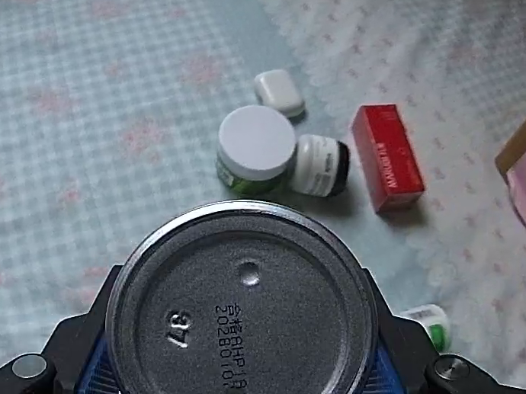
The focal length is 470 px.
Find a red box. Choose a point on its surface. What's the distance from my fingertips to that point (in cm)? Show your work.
Where the fingertips would meet: pixel (241, 283), depth: about 13.1 cm
Red box: pixel (387, 157), depth: about 43.8 cm
Ahead = object depth - fingertip depth = 43.8 - 13.1 = 30.7 cm
Right of the fingertips: about 13.9 cm
Down from the fingertips: about -3.8 cm
Distance = sqrt(ahead^2 + right^2 + down^2) = sqrt(30.7^2 + 13.9^2 + (-3.8)^2) = 33.9 cm
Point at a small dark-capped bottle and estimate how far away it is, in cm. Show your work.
Position in the image: (322, 163)
Opposite edges: (313, 197), (328, 137)
Size in pixels = sqrt((328 - 313)^2 + (197 - 137)^2) = 62 px
Physical size: about 5.6 cm
Distance = focal length * physical size / size in pixels = 470 * 5.6 / 62 = 42.5 cm
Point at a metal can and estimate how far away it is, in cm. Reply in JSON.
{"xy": [239, 333], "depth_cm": 9.0}
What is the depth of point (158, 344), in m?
0.09
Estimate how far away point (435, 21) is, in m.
0.61
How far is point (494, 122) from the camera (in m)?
0.52
